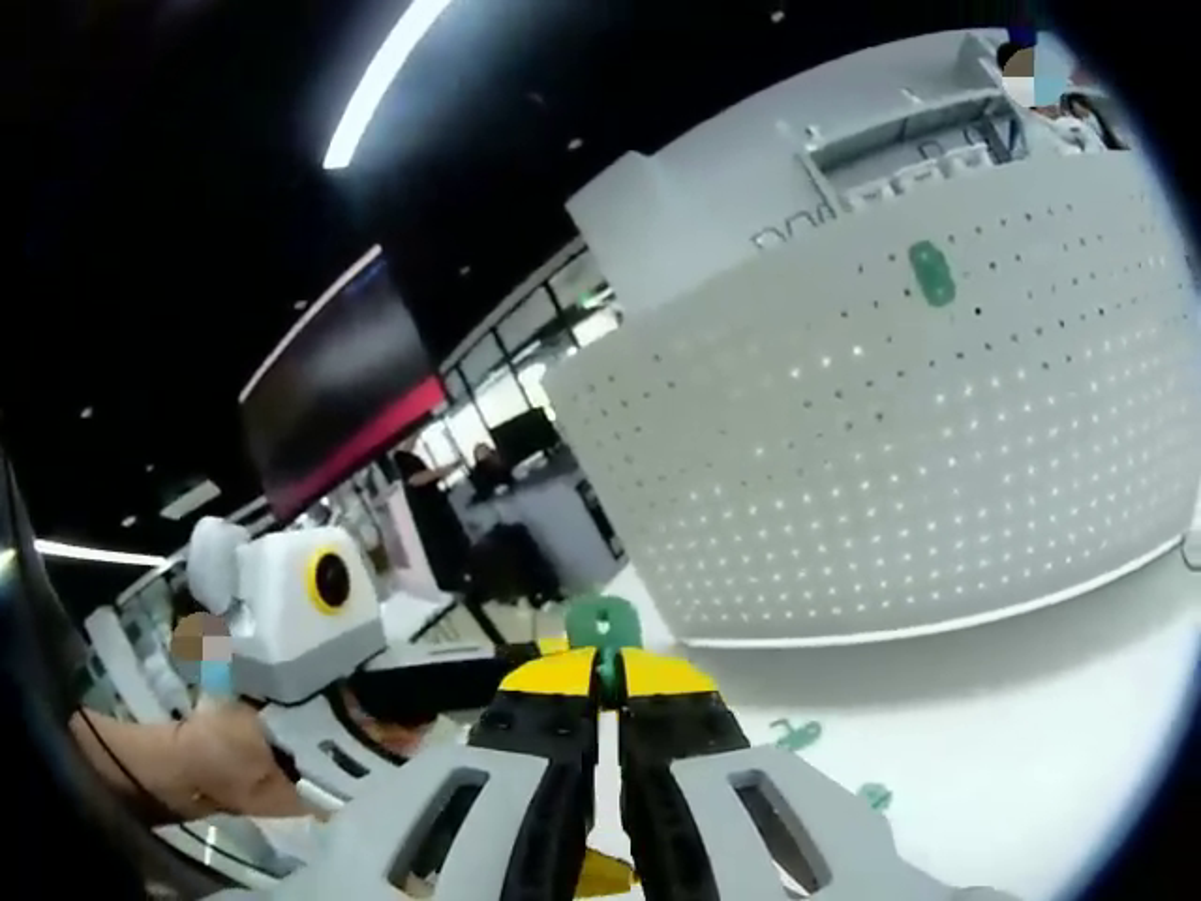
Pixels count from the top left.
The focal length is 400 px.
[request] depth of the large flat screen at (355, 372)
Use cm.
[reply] 61.0 centimeters
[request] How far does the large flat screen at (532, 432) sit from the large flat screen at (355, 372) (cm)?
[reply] 246.4 centimeters
